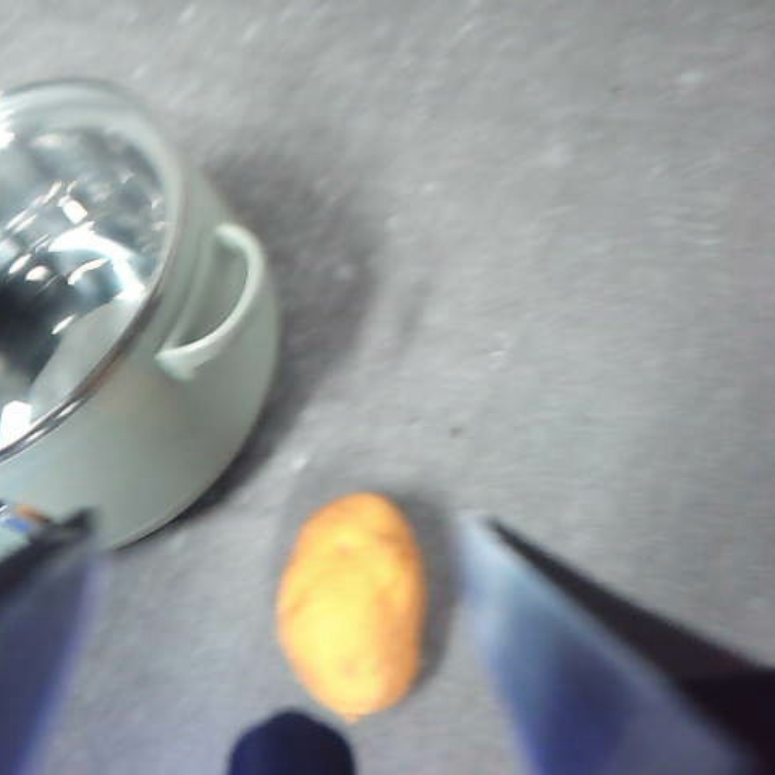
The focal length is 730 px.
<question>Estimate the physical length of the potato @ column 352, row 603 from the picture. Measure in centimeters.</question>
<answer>9.6</answer>
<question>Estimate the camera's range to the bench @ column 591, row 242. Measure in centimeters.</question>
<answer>40.2</answer>
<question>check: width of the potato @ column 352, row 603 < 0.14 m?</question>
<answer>yes</answer>
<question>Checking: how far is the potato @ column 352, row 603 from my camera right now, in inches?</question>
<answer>12.0</answer>
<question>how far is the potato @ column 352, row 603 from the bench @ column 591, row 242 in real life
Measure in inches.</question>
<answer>9.5</answer>
